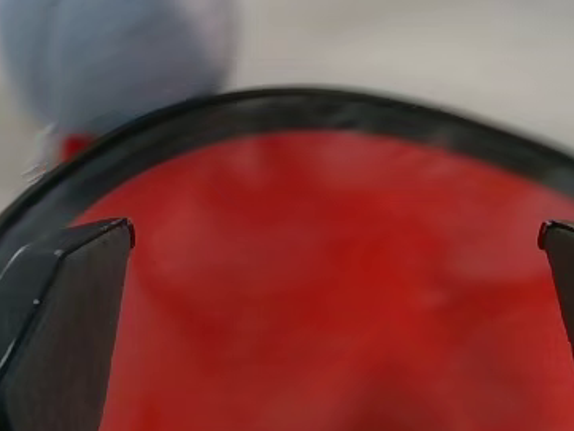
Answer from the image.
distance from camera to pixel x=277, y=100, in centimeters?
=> About 21.7 centimeters from the camera.
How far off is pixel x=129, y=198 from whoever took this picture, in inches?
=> I'd say 7.3 inches.
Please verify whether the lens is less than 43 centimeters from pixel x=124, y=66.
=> Yep
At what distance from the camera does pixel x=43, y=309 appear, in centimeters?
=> Its depth is about 6.8 centimeters.
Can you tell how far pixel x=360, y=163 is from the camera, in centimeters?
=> Maybe 20.1 centimeters.
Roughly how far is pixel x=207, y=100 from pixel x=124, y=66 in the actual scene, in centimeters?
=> Looks like 3.0 centimeters.
